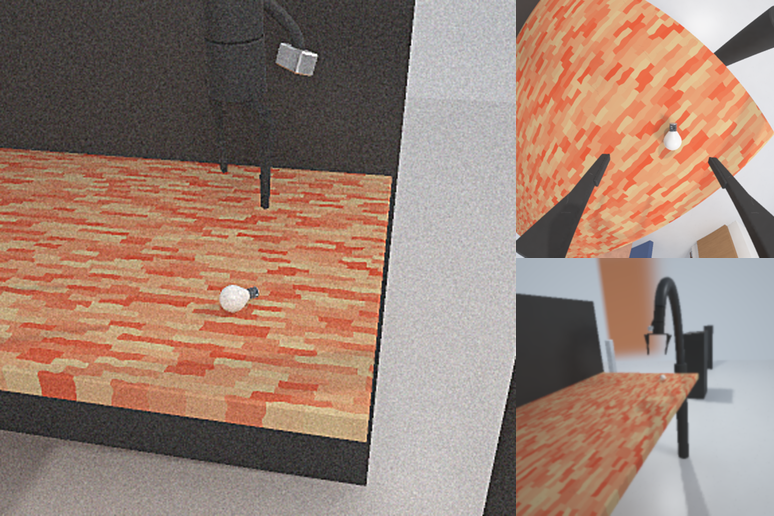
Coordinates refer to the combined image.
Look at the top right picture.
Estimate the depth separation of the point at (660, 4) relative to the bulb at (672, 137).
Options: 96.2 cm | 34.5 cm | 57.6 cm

57.6 cm

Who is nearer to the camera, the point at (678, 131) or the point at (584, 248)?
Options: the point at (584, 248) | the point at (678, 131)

the point at (678, 131)

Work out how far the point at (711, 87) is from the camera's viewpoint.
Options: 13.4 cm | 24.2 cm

24.2 cm

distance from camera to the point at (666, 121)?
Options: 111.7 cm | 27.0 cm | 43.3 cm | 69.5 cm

27.0 cm

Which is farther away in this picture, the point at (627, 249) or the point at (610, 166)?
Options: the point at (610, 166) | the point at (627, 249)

the point at (627, 249)

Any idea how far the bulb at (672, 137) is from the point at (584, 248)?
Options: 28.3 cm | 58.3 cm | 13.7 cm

58.3 cm

